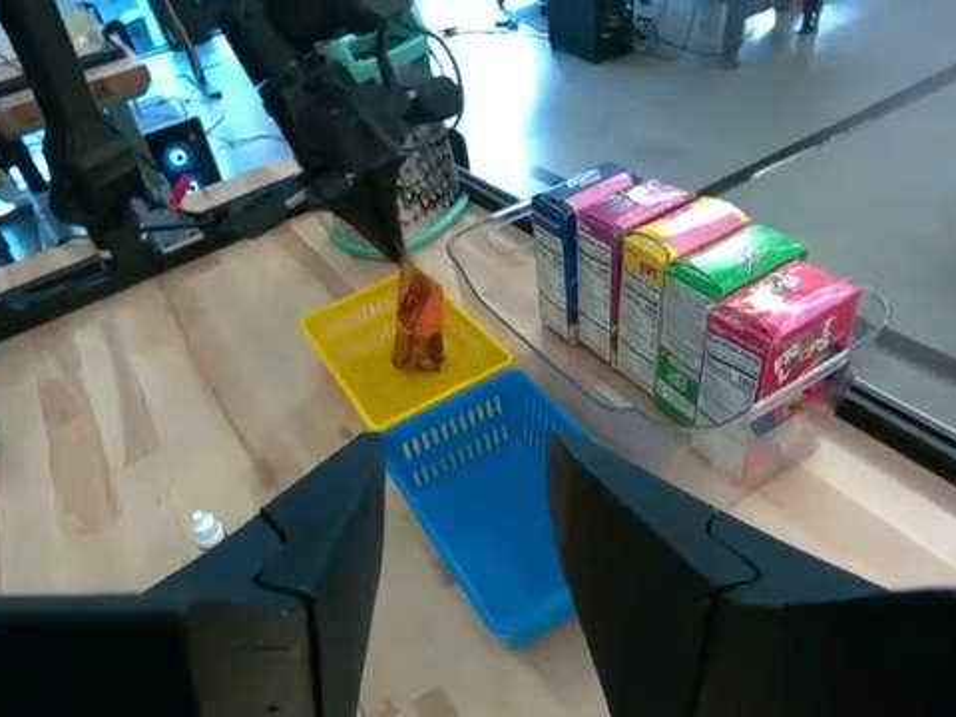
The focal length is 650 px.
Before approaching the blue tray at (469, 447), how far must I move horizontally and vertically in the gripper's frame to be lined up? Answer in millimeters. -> The sideways and vertical offset from the gripper's axis to the blue tray at (469, 447) is 24 mm right and 158 mm down.
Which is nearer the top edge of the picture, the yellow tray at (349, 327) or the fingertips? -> The yellow tray at (349, 327) is closer to the top edge than the fingertips.
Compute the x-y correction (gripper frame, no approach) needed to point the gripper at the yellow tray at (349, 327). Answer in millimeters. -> The gripper should go 68 mm left and 109 mm down.
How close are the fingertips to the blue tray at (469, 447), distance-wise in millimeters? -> My estimate: 341 mm.
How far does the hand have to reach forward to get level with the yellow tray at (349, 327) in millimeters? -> About 414 mm.
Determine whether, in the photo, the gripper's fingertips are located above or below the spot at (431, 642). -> The gripper's fingertips appear above the spot at (431, 642) in the photo.
